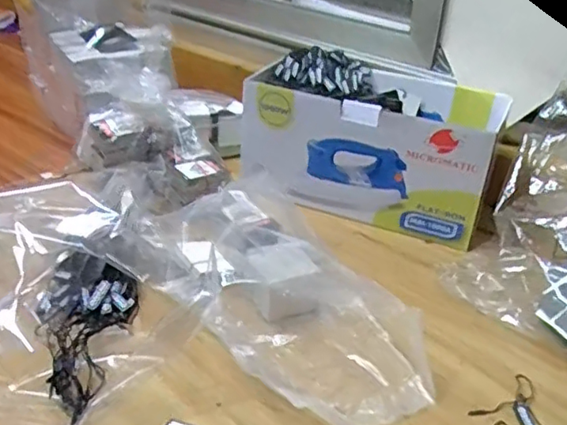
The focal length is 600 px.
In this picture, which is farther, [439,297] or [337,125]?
[337,125]

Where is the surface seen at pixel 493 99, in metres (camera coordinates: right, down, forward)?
(0.232, -0.126, 0.669)

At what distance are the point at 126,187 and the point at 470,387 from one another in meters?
0.371

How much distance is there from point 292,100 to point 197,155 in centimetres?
11.9

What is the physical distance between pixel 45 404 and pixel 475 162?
42.9 centimetres

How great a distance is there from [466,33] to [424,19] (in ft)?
0.186

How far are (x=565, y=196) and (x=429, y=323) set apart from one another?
0.195 m

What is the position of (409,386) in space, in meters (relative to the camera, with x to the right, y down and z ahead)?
(0.094, 0.131, 0.454)

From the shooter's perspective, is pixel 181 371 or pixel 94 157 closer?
pixel 181 371

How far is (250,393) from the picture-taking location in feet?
1.443

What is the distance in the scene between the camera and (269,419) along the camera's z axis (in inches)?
16.50

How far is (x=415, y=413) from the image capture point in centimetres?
43.2

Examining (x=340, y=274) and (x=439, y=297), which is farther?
(x=439, y=297)

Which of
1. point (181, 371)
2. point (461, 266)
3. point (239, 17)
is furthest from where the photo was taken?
point (239, 17)

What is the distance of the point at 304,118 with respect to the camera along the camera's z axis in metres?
0.647

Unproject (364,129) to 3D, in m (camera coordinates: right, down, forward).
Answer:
(0.083, -0.086, 0.622)

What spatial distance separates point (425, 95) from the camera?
2.321 ft

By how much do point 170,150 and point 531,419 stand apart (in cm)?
43.8

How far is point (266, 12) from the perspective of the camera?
1014 mm

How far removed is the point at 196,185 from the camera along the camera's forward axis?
2.047 feet

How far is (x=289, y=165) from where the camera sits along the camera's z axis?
67.3 cm

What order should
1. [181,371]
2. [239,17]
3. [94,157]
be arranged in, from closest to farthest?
[181,371] → [94,157] → [239,17]

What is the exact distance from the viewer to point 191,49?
0.896 metres
